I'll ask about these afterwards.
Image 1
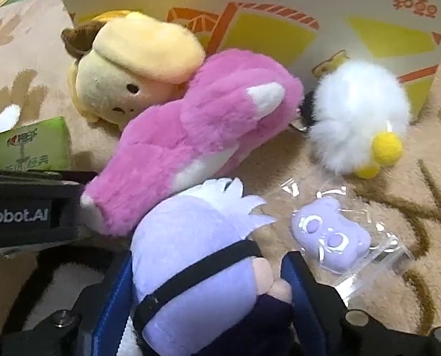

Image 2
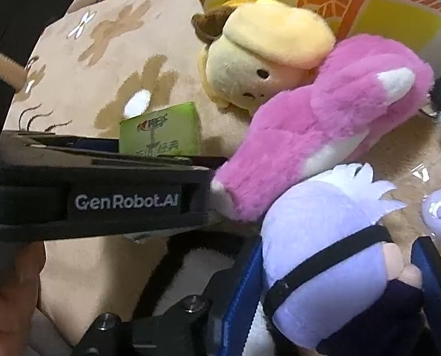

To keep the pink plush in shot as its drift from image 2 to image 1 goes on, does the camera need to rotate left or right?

Left

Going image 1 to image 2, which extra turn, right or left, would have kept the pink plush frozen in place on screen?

Right

